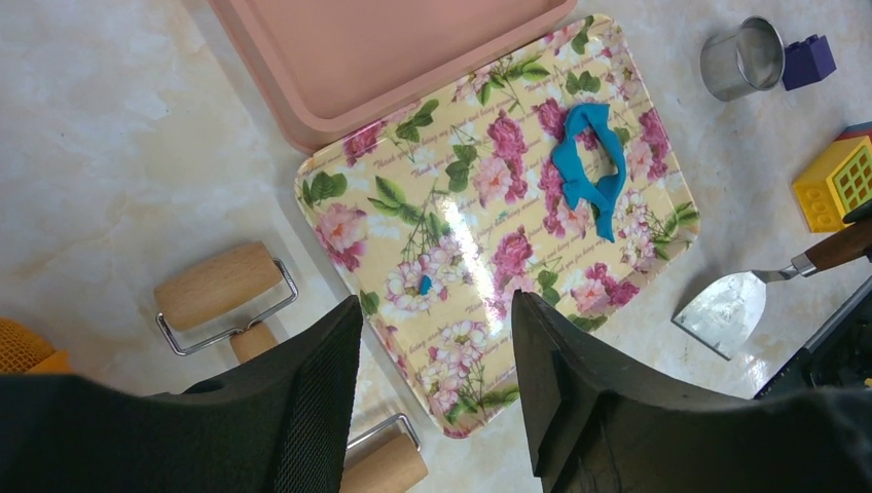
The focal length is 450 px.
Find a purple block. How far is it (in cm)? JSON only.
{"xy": [809, 64], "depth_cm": 44.9}
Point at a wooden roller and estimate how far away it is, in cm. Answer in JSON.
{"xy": [225, 281], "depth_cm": 23.6}
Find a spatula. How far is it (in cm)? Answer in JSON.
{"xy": [719, 317], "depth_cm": 40.4}
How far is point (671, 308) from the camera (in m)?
0.406
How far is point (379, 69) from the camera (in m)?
0.284
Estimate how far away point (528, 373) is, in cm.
12.2
